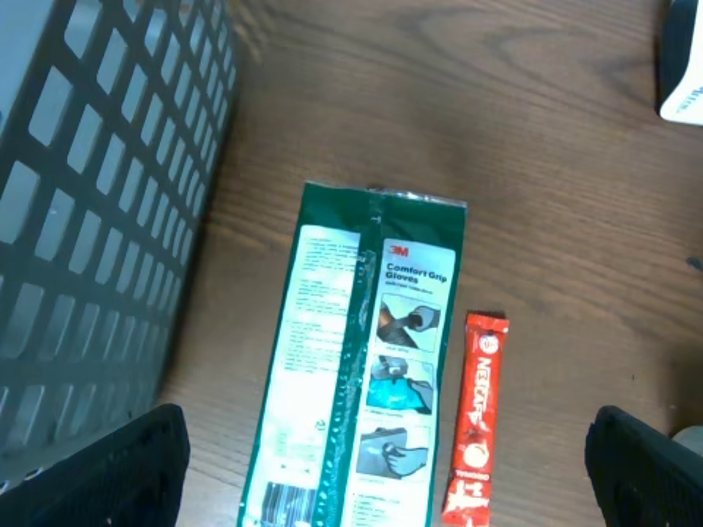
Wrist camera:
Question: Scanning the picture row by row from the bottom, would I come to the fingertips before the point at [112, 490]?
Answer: No

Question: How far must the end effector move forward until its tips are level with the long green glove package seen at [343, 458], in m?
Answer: Roughly 0.174m

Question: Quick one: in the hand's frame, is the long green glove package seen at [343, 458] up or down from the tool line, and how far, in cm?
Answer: 20.4cm down

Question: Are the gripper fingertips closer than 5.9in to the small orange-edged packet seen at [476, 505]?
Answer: No

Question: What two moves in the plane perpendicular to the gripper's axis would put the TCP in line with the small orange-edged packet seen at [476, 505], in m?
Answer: 0.068m right, 0.238m down

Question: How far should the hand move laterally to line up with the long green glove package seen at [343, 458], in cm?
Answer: 2.9cm left

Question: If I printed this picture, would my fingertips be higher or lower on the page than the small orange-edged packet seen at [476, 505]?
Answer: Higher

